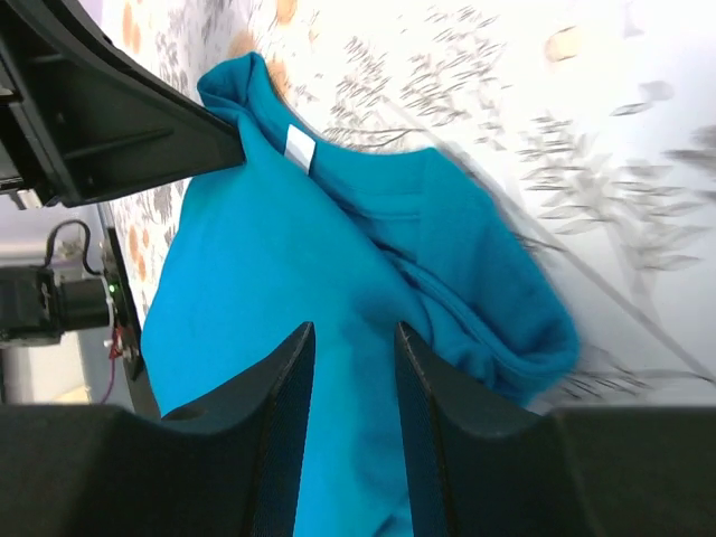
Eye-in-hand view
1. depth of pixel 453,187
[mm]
133 mm.
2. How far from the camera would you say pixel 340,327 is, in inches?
6.4 in.
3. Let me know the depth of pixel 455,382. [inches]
3.6 in.
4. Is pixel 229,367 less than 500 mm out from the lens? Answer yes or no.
Yes.
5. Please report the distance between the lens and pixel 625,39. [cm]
9.9 cm.
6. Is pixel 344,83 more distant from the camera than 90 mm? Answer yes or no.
Yes.
